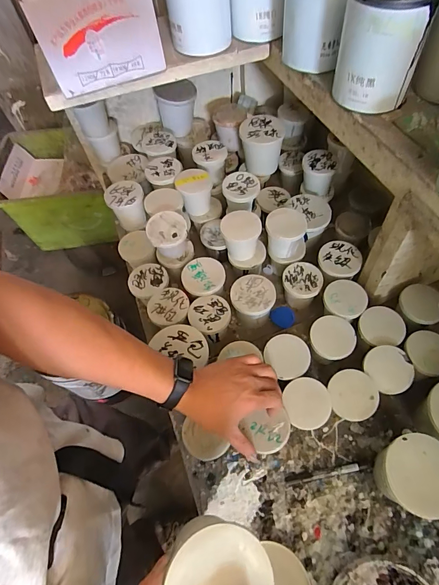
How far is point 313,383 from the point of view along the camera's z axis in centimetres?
51.8

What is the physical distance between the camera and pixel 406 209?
426 millimetres

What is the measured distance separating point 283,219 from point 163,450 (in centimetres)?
82.3

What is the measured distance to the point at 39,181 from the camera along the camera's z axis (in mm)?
1238

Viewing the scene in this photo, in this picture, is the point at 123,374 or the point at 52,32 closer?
the point at 123,374

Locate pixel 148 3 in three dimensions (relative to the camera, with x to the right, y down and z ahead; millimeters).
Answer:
(-99, -410, 486)

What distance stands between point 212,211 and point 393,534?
0.617 meters

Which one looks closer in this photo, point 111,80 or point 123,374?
point 123,374

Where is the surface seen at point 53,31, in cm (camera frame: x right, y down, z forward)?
(-22.0, -35.0, 46.6)

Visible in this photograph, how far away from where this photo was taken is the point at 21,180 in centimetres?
123.6

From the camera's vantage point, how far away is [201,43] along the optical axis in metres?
0.596

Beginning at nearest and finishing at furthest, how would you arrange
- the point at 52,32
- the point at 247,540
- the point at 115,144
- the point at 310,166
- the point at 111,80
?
the point at 247,540 → the point at 52,32 → the point at 111,80 → the point at 310,166 → the point at 115,144

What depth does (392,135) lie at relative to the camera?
447 mm

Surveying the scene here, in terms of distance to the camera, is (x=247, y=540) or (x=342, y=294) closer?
(x=247, y=540)

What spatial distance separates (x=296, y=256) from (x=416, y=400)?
316 mm

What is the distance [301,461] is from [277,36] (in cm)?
73.3

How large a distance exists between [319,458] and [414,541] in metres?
0.157

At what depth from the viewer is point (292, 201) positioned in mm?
695

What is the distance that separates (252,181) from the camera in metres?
0.667

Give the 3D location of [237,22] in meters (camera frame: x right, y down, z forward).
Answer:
(0.034, -0.478, 0.597)

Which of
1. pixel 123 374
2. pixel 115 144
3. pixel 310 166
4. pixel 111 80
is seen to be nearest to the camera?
pixel 123 374

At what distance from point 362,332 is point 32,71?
48.42 inches

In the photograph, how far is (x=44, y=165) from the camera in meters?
1.273
